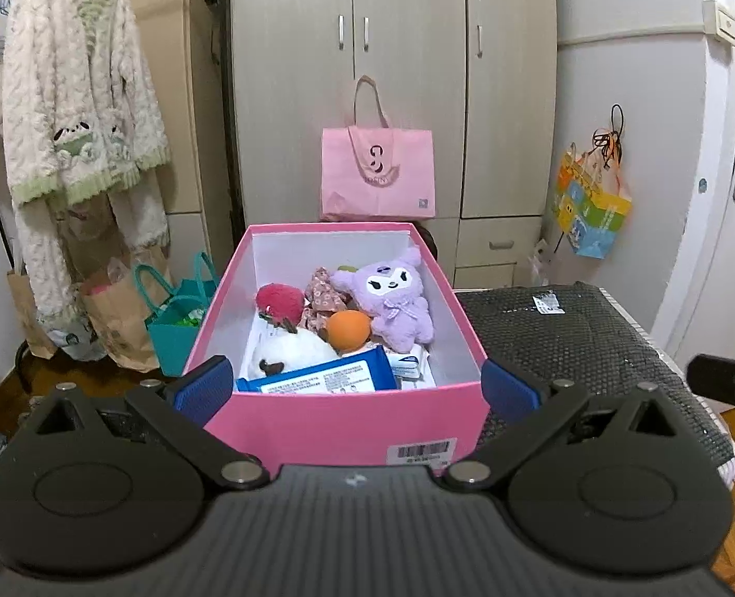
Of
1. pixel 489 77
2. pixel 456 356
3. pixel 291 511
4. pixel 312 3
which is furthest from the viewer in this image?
pixel 489 77

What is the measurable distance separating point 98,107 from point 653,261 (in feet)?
4.82

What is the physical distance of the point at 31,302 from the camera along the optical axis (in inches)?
37.94

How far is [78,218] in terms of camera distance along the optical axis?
108.2cm

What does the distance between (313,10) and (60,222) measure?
3.769 feet

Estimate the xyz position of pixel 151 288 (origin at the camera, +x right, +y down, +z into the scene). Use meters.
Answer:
(-0.662, -0.020, 1.065)

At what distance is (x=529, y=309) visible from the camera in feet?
1.67

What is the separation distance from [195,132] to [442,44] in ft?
2.72

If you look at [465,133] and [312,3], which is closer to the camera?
[312,3]

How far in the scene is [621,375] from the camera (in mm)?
383

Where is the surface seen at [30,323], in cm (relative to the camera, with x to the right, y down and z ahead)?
(-119.8, 11.9, 99.9)

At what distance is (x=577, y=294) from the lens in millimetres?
543

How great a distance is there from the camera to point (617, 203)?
0.82 m

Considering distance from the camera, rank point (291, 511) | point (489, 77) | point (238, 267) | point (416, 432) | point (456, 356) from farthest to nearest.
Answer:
1. point (489, 77)
2. point (238, 267)
3. point (456, 356)
4. point (416, 432)
5. point (291, 511)

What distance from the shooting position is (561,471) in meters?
0.06

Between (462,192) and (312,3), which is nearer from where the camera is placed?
(312,3)

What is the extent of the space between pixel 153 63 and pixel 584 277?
5.038ft

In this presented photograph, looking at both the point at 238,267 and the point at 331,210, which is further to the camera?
the point at 331,210

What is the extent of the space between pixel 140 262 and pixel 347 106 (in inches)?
31.00

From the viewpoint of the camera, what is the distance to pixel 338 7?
0.86m

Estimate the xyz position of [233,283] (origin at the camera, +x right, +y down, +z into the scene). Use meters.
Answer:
(-0.132, -0.014, 0.367)

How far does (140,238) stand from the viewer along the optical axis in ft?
3.64

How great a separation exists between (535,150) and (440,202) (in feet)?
1.29
